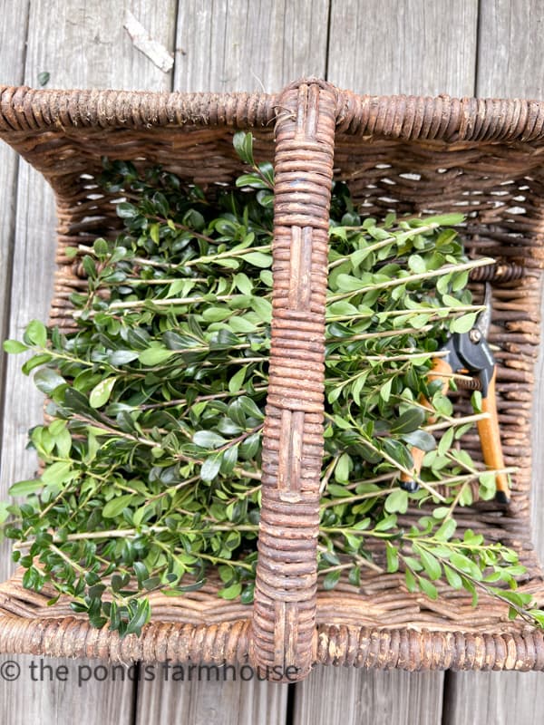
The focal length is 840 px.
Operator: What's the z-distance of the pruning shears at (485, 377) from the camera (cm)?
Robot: It's 76.8cm away.
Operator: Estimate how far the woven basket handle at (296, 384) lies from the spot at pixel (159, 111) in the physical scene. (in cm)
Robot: About 25.3cm.
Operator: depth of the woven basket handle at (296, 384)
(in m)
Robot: Estimated at 0.593m.
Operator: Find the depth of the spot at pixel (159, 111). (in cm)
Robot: Approximately 67.0cm.
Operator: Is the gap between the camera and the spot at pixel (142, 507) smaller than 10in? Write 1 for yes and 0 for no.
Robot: 0
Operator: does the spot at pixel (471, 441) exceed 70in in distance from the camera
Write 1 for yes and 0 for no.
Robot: 0
